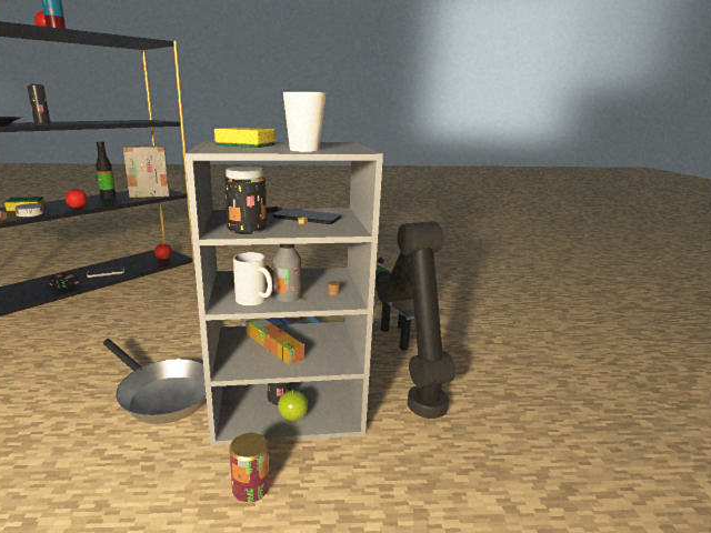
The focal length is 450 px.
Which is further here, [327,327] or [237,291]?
[327,327]

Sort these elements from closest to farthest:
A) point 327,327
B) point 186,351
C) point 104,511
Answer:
point 104,511 → point 327,327 → point 186,351

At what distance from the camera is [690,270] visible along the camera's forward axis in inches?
89.14

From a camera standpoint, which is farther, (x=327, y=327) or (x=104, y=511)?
(x=327, y=327)

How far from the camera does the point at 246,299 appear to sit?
916 mm

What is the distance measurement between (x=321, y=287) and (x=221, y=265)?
115.2 cm

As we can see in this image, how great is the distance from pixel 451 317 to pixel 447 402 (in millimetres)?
564

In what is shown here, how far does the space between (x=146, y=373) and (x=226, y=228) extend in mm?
549

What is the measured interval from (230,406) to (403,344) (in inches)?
22.46

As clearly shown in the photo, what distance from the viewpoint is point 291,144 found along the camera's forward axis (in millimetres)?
846

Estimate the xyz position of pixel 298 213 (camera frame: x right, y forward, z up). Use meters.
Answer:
(-0.130, 0.999, 0.118)

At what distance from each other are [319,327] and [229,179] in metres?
0.497

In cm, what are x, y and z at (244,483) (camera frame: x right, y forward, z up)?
(-20.8, 82.6, -40.8)

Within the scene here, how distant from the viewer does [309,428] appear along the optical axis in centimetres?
104.0

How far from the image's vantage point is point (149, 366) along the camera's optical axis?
3.869ft

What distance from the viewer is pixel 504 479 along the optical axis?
37.63 inches

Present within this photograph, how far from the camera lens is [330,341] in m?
1.111

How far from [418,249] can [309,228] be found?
29.5 cm

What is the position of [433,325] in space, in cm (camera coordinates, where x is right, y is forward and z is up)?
(18.5, 109.5, -14.2)

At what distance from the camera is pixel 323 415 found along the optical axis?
1084 mm

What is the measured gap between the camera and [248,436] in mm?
860

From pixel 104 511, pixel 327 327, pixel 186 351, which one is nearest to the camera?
pixel 104 511
